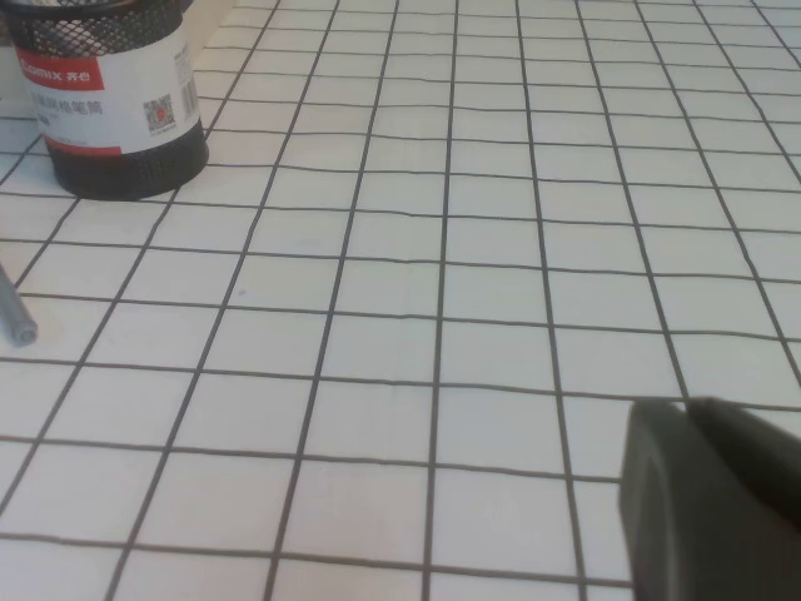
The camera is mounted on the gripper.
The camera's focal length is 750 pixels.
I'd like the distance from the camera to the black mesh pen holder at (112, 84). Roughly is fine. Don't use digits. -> thirty-six centimetres
